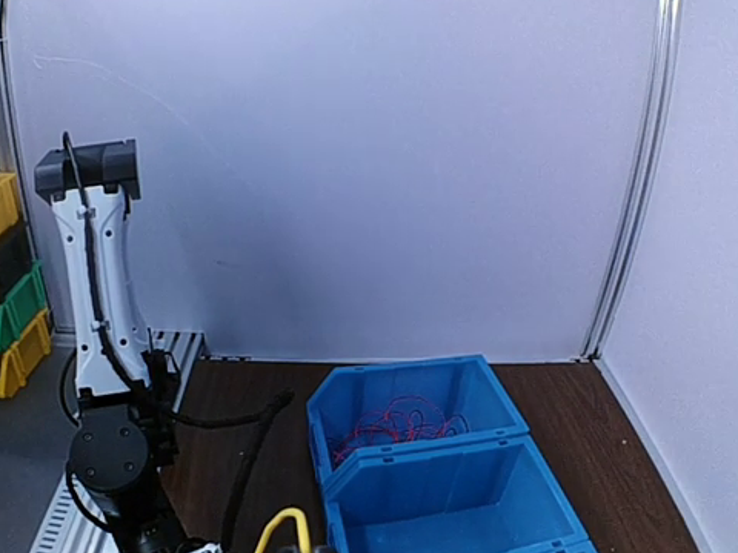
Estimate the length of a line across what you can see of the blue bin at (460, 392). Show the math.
Real size ≈ 24.4 cm
Edges: (310, 435), (498, 382)
Size in pixels = √((498 - 310)² + (435 - 382)²) = 195 px
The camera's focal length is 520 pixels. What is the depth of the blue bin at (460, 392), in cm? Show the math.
Depth = focal length · real size / size in pixels = 520 · 24.4 / 195 = 65.1 cm
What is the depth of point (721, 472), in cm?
49.8
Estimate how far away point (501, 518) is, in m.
0.56
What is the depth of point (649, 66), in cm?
63.0
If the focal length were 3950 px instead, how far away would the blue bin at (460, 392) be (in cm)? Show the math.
Depth = focal length · real size / size in pixels = 3950 · 24.4 / 195 = 494.3 cm
